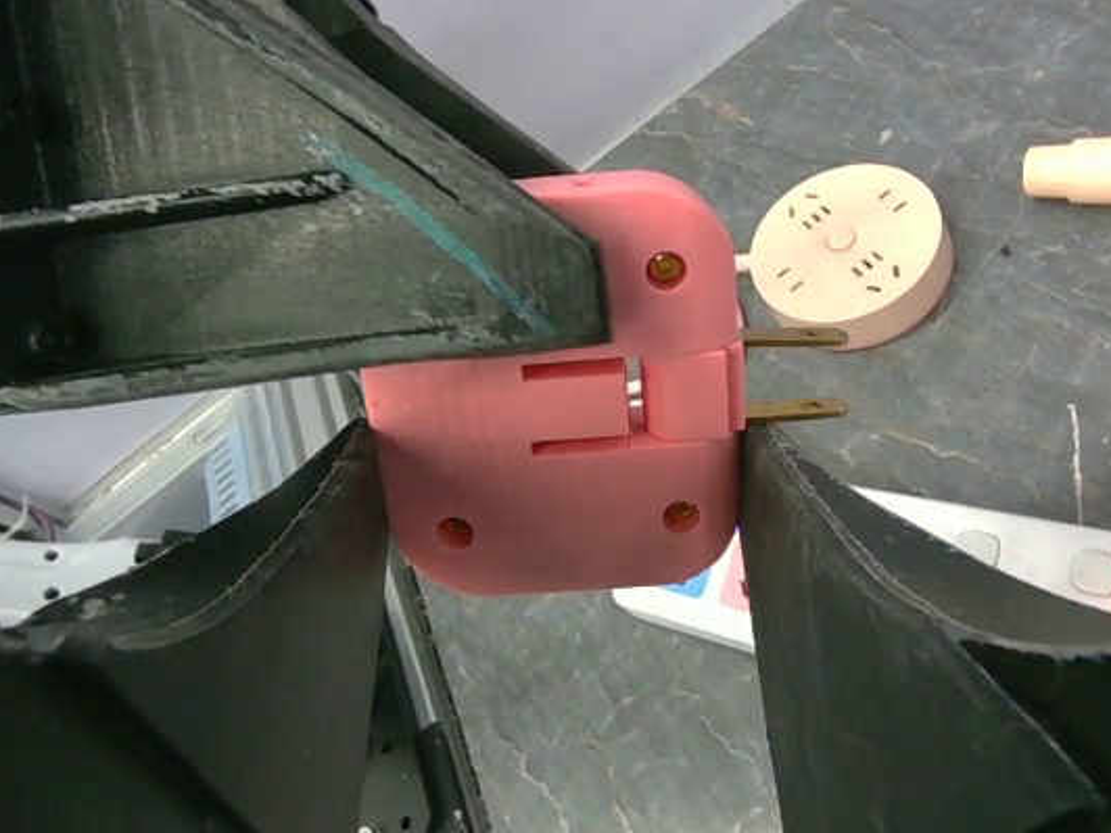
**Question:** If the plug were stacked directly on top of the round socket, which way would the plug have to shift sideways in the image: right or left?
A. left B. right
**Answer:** B. right

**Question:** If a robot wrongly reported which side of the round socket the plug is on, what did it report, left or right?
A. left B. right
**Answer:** B. right

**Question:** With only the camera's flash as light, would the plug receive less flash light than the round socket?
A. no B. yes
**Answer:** A. no

